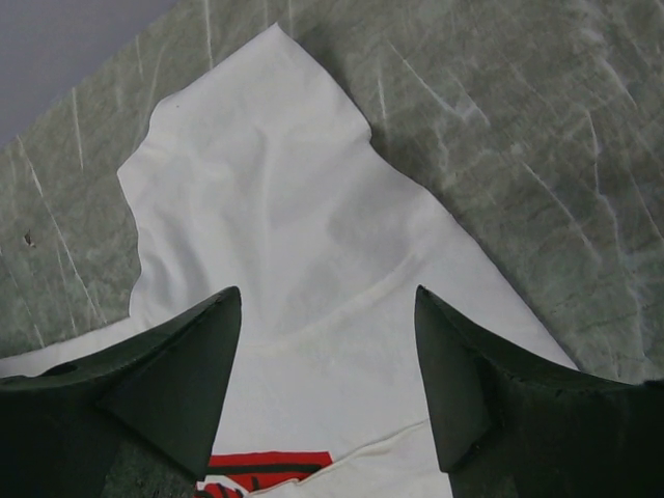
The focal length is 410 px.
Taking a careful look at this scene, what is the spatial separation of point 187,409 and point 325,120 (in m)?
0.174

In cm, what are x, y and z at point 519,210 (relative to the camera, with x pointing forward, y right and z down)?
(19.4, 8.6, -1.8)

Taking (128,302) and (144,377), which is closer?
(144,377)

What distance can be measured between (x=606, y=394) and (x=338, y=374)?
0.724 feet

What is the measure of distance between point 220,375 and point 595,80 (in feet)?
0.624

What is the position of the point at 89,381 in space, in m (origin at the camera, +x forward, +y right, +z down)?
(0.066, -0.041, 0.022)

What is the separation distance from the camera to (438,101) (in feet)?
0.665

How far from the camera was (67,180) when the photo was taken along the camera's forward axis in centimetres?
34.0

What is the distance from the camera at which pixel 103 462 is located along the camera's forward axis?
0.066 meters

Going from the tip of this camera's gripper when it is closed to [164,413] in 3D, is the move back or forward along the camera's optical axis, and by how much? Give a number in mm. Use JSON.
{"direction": "back", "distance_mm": 63}

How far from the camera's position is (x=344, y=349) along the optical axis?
24.7cm

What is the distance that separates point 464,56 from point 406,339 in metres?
0.149

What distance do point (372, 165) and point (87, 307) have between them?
0.290m

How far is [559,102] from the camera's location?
0.181 m

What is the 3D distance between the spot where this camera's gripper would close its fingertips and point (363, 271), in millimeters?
87

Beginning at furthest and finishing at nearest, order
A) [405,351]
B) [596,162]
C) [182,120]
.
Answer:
[182,120] > [405,351] > [596,162]

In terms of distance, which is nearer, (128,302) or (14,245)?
(128,302)

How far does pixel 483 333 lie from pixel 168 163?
10.04 inches

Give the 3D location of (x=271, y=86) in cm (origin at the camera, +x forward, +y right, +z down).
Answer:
(23.5, -4.0, -9.3)

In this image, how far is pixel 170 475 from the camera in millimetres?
90

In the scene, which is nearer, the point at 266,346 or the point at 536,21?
the point at 536,21

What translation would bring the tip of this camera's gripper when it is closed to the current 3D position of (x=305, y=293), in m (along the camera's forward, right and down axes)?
(0.104, -0.016, 0.010)

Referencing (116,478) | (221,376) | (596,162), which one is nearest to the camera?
(116,478)

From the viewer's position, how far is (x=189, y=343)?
99 millimetres

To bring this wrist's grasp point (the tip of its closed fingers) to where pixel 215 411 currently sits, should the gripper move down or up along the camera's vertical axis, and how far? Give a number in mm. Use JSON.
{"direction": "down", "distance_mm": 30}

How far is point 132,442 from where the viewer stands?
7.3 centimetres

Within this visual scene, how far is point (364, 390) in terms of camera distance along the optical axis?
0.245 meters
